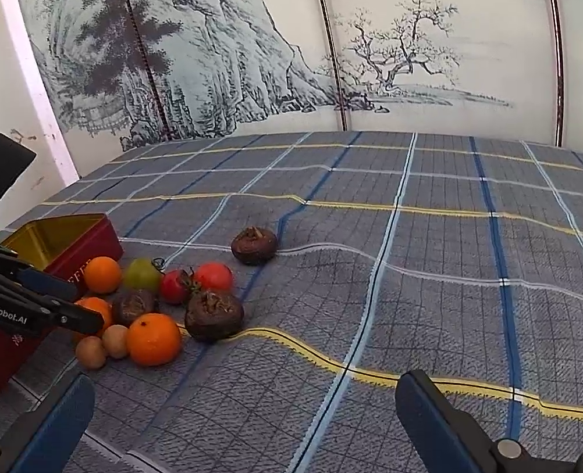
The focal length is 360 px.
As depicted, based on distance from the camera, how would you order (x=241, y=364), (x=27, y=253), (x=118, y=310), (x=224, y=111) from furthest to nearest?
(x=224, y=111) → (x=27, y=253) → (x=118, y=310) → (x=241, y=364)

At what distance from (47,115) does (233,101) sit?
2.542 ft

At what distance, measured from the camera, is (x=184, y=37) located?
0.784m

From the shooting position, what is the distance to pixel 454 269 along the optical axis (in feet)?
0.893

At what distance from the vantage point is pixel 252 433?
0.558ft

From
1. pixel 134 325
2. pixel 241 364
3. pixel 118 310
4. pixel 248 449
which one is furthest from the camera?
pixel 118 310

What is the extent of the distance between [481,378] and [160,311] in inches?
9.64

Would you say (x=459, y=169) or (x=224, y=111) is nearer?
(x=459, y=169)

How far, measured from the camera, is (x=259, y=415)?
0.178 metres

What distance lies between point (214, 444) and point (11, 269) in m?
0.207

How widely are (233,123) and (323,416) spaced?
0.828m

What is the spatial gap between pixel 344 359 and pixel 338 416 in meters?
0.041

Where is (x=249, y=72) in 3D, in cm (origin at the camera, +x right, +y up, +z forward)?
(-9.0, 40.0, 80.0)

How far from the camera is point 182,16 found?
0.751 meters

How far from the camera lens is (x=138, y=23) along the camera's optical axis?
781mm

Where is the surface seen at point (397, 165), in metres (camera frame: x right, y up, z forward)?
(0.151, 0.102, 0.487)

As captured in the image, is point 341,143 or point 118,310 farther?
point 341,143

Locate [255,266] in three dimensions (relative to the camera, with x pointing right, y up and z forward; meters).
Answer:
(-0.032, -0.027, 0.318)

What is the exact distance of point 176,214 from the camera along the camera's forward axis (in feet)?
1.475

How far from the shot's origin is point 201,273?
0.897 feet

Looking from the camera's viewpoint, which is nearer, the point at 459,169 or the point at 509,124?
the point at 459,169

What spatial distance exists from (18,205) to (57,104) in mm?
397

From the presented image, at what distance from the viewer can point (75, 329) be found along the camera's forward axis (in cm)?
21.2
